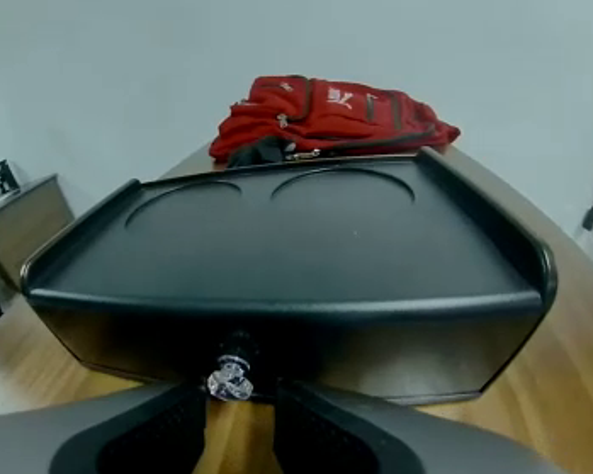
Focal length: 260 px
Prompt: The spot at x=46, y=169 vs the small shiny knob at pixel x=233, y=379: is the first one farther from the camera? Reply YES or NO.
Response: YES

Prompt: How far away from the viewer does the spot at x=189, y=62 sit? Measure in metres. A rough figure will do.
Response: about 0.69 metres

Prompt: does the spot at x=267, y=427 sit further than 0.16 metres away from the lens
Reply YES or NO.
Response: NO

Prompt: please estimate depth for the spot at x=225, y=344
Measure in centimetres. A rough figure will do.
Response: about 10 centimetres

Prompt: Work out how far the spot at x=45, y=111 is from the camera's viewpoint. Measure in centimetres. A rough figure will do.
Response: about 73 centimetres

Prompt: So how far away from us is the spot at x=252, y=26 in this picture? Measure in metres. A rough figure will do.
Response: about 0.65 metres

